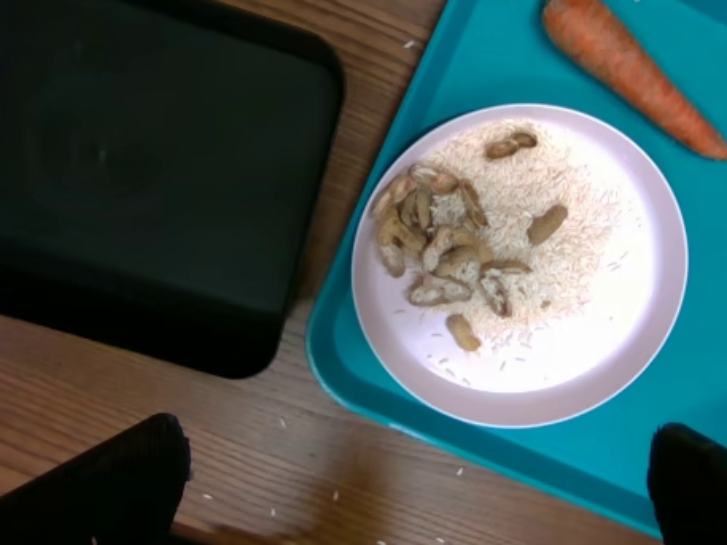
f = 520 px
Compared with the carrot @ 586,29, the jaws are further to the left in the image.
Considering only the image's vertical axis, the way the carrot @ 586,29 lies from the round plate @ 618,345 is up.
As seen in the photo, from the round plate @ 618,345 the gripper is off to the left.
